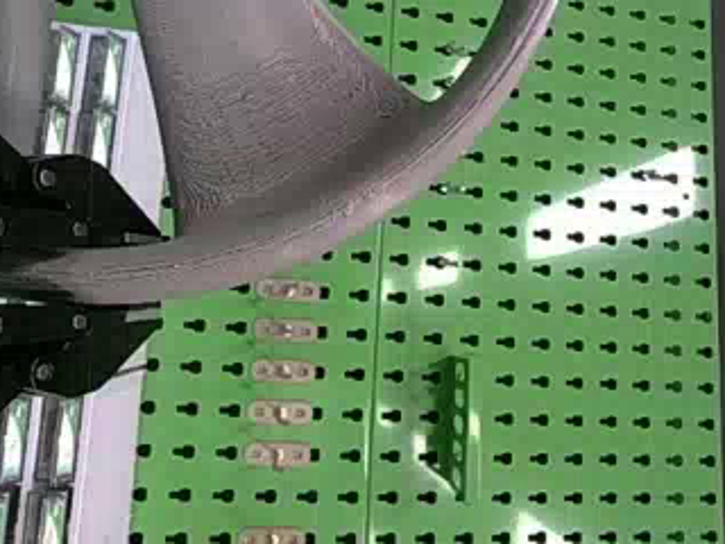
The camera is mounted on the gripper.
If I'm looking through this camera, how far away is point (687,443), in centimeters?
Approximately 66.9 centimeters.

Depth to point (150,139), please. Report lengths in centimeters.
Depth: 54.8 centimeters.

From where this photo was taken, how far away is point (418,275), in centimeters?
About 64.0 centimeters.

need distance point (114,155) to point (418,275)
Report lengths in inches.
Straight line: 14.7 inches.

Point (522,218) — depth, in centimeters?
Maybe 67.1 centimeters.

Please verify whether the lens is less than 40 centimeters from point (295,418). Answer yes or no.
No.

